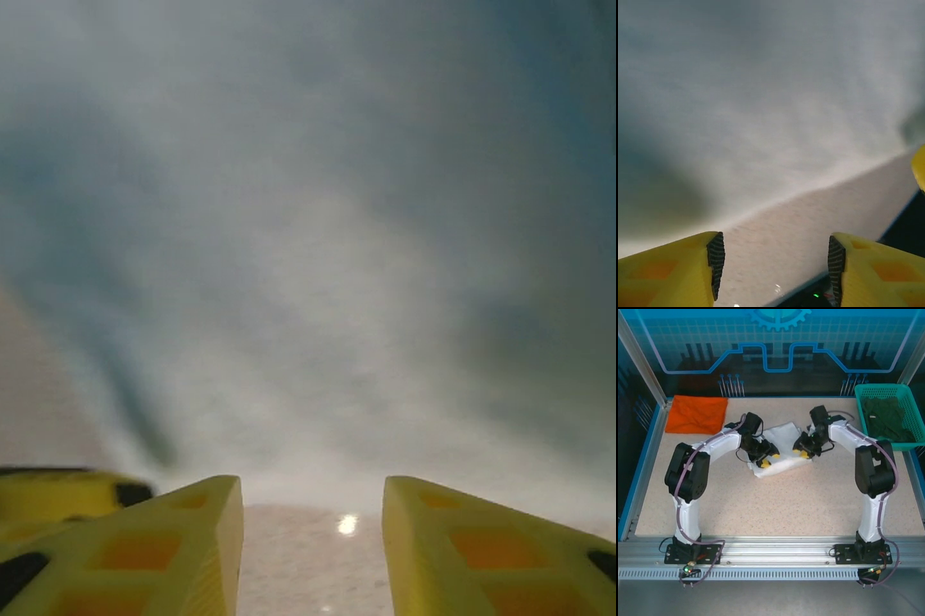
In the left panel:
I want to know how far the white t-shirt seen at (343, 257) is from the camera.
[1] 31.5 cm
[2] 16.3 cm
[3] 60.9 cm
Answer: 2
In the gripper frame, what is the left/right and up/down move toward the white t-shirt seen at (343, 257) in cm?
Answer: 1.1 cm to the right, then 1.6 cm up
